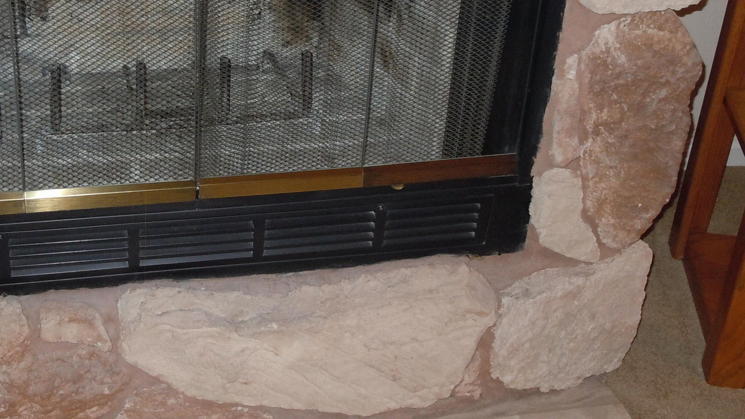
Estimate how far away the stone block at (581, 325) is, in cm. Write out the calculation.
Edges: (493, 376), (647, 244)
True size ~ 30.9 cm
Size in the image = sqrt((647 - 493)**2 + (376 - 244)**2) = 203 px
Focal length ~ 1150 px
Distance from the camera = focal length * true size / size in the image = 1150 * 30.9 / 203 = 175.0 cm
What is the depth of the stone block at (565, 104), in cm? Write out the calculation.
Edges: (563, 64), (565, 166)
True size ~ 14.6 cm
Size in the image = sqrt((565 - 563)**2 + (166 - 64)**2) = 102 px
Distance from the camera = focal length * true size / size in the image = 1150 * 14.6 / 102 = 164.6 cm
